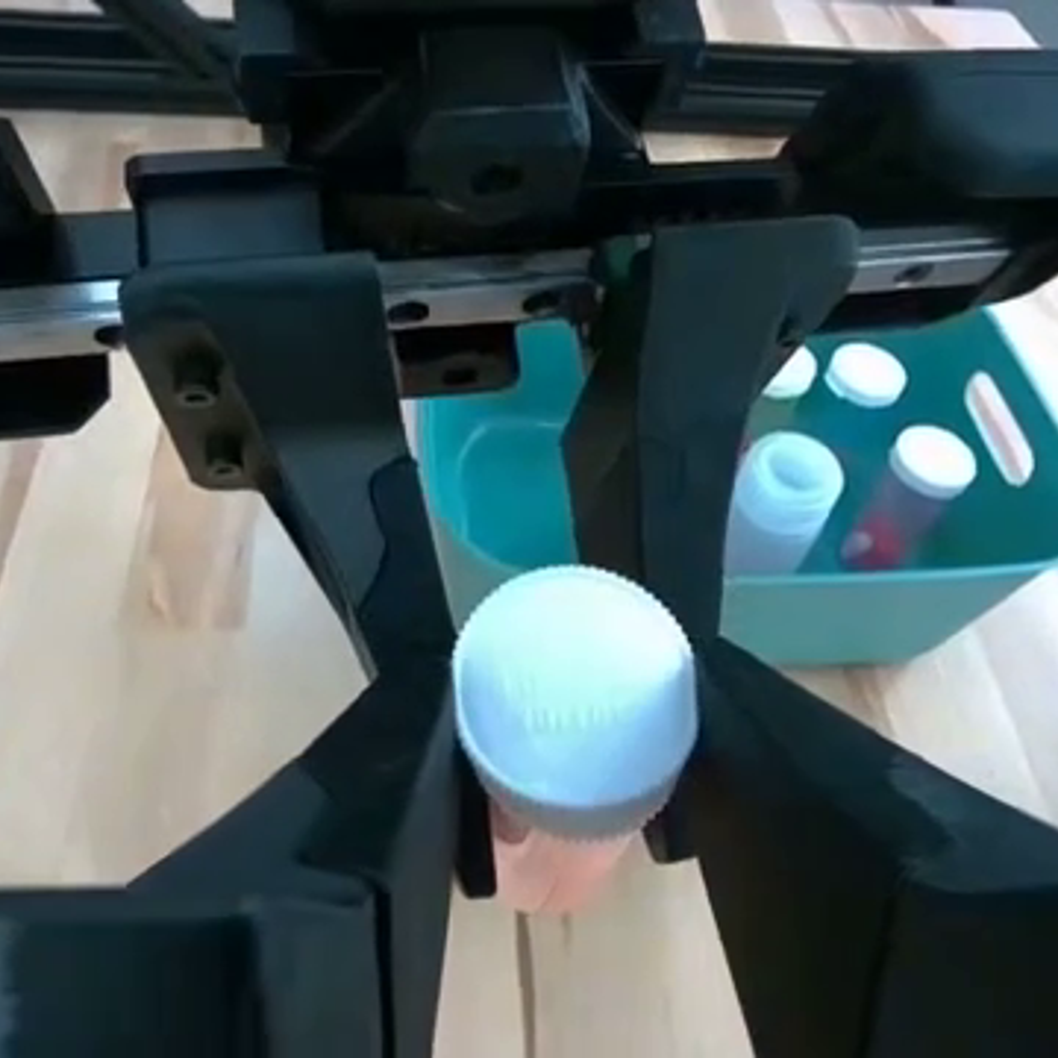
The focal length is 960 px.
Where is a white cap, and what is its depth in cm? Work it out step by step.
Location: (574, 659)
Endpoints: (567, 568), (584, 835)
Apparent size = √((584 - 567)² + (835 - 568)²) = 268 px
Actual size ≈ 2.7 cm
Distance from the camera = focal length × actual size / apparent size = 960 × 2.7 / 268 = 9.7 cm
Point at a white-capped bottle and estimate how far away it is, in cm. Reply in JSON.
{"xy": [789, 480], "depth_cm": 30.3}
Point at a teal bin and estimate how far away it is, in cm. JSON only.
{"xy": [830, 615], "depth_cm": 27.9}
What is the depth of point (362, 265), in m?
0.115
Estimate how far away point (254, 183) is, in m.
0.124
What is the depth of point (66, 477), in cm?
35.9
